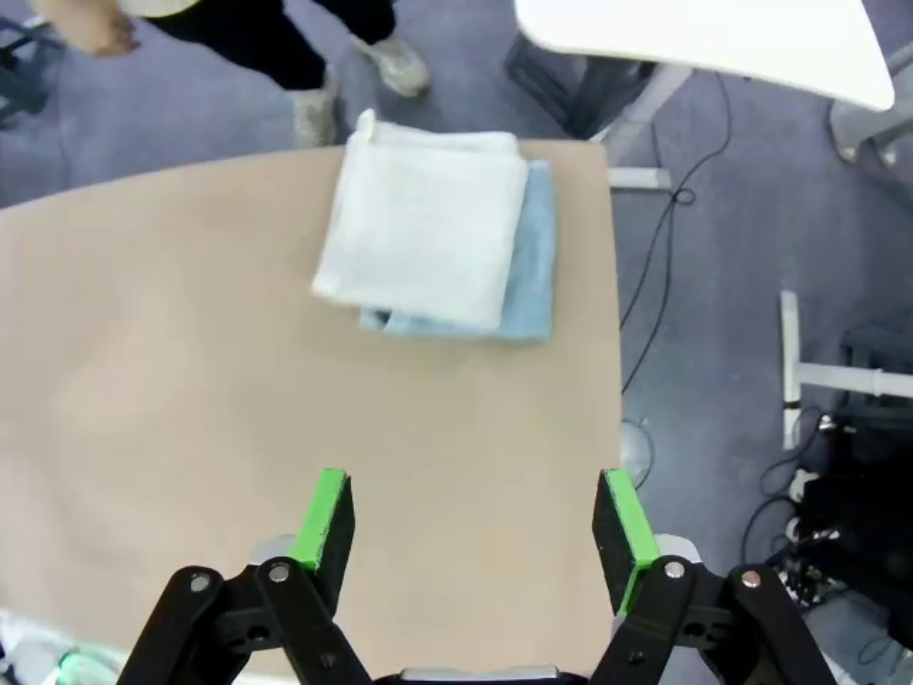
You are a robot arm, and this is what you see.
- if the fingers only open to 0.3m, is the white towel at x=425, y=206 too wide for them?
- nope
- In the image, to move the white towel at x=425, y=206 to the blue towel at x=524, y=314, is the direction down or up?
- down
